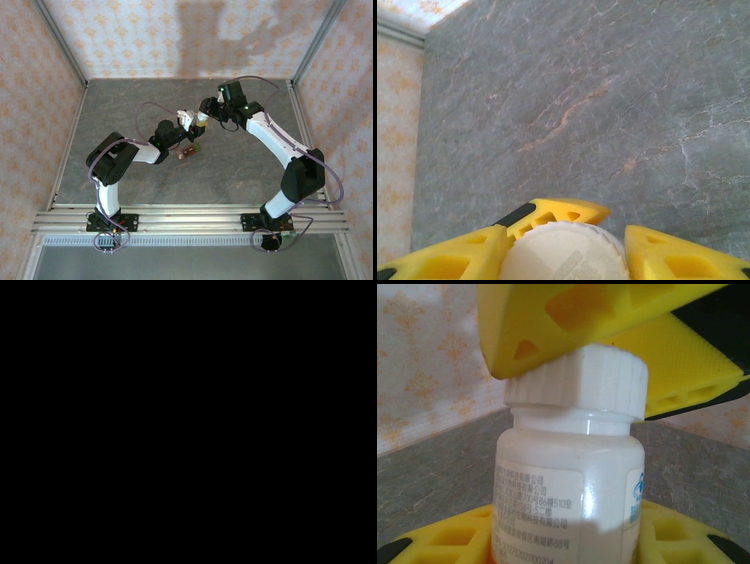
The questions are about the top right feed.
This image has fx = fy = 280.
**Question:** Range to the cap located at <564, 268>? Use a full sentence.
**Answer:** The cap located at <564, 268> has a depth from the camera of 7.7 cm.

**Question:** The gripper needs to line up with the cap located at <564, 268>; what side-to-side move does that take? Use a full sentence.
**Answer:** I need to move sideways to line up with the cap located at <564, 268>, and the move is 0.1 cm left.

